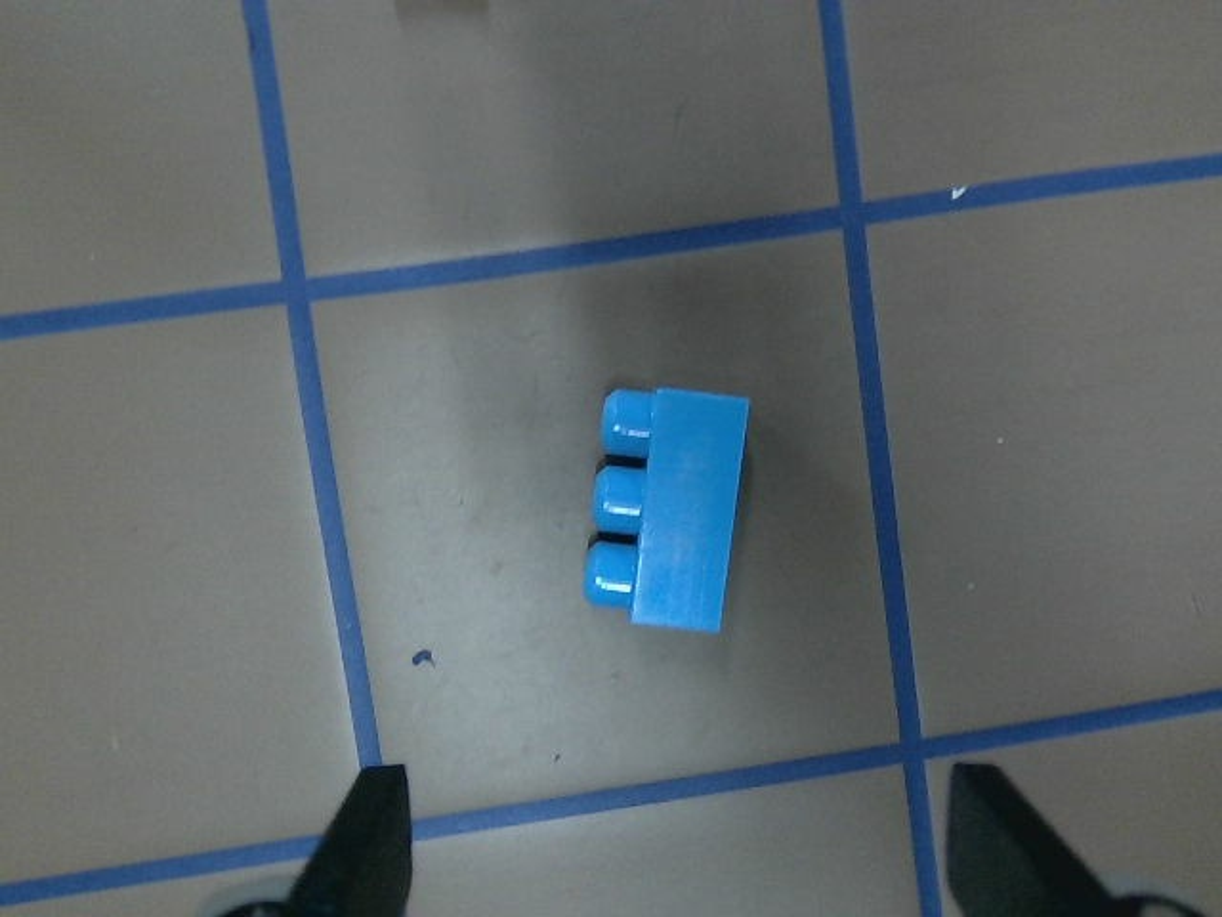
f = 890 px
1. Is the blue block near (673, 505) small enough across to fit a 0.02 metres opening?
No
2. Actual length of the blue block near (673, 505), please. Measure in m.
0.095 metres
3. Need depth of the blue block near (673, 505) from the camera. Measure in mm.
356 millimetres
